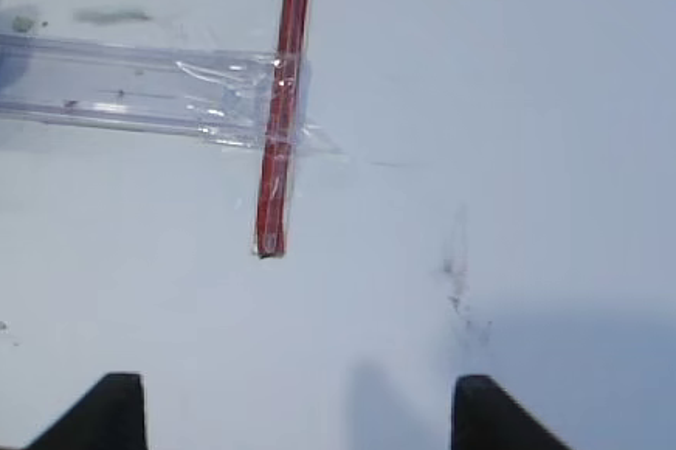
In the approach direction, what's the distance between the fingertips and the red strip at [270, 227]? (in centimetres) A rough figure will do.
about 17 cm

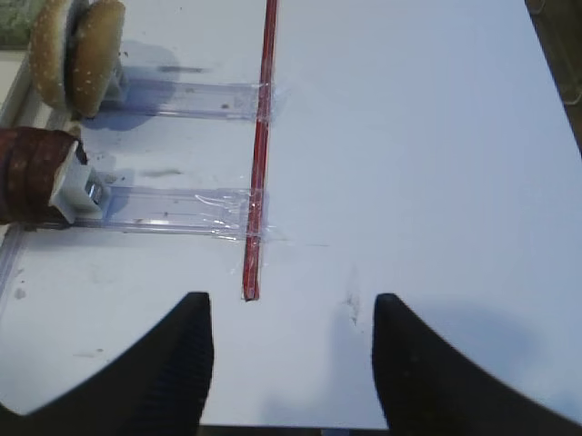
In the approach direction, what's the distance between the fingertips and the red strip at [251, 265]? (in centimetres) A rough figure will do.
about 18 cm

